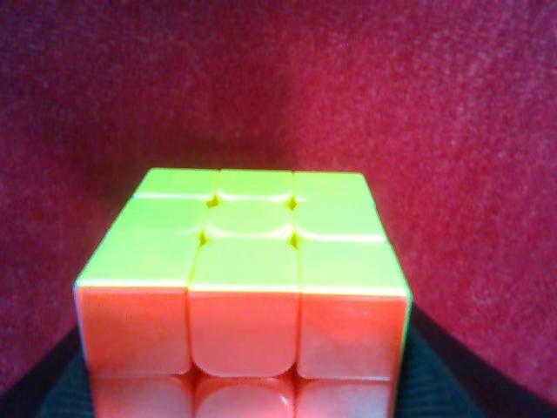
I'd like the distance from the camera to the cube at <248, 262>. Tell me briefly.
Around 10 cm.
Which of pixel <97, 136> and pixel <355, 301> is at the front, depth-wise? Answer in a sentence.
The nearer one is pixel <355, 301>.
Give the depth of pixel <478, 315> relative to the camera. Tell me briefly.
21 cm from the camera.
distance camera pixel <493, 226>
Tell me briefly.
Depth: 19 cm.
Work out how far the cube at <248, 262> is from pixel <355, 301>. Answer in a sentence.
My estimate is 2 cm.
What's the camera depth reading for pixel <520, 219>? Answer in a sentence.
Pixel <520, 219> sits about 19 cm away.
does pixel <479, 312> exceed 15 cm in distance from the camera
yes
